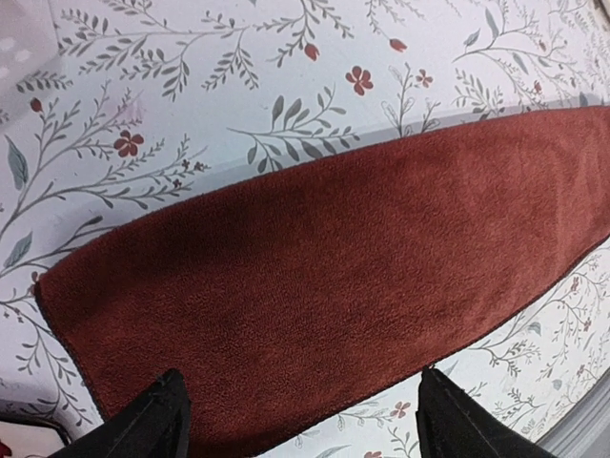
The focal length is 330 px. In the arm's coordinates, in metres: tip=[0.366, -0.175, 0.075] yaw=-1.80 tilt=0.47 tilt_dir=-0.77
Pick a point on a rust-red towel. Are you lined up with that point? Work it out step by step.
Rust-red towel: at (299, 288)
Going straight down, the gripper lands at: (270, 323)
Gap right in the picture ≈ 0.015 m
Gap up in the picture ≈ 0.017 m
Picture right, in the arm's axes = (cos(yaw), sin(yaw)) = (cos(-1.80), sin(-1.80)) = (-0.227, -0.974)
Picture up, in the arm's axes = (-sin(yaw), cos(yaw)) = (0.974, -0.227)
Move = gap right × picture right + gap up × picture up = 0.015 × (-0.227, -0.974) + 0.017 × (0.974, -0.227) = (0.013, -0.018) m
Goal = tip + move = (0.366, -0.175) + (0.013, -0.018) = (0.379, -0.193) m
Distance to move = √(0.013² + (-0.018)²) = 0.022 m
Lined up (within 0.02 m)? 0.022 ≥ 0.02, so no
